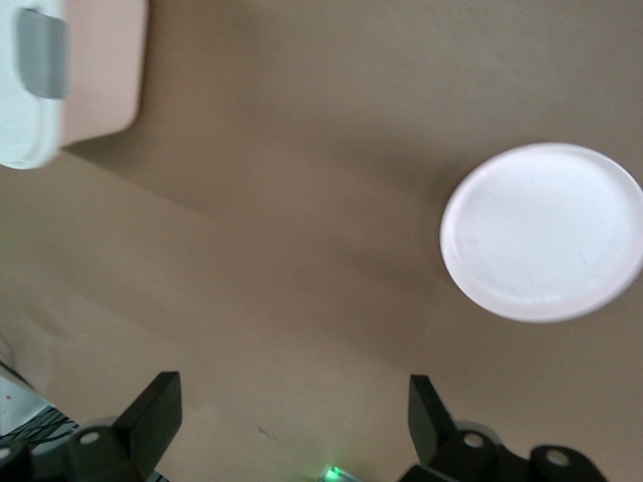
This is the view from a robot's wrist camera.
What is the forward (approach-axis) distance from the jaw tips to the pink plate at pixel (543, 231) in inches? 9.3 in
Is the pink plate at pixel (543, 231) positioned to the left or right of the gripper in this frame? right
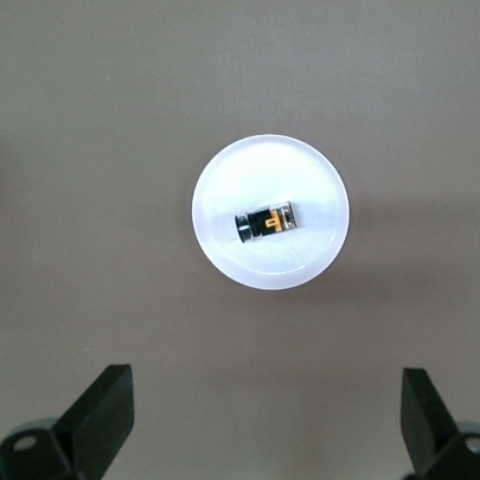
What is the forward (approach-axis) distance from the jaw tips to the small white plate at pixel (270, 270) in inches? 15.7 in
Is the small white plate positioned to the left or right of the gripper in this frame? left
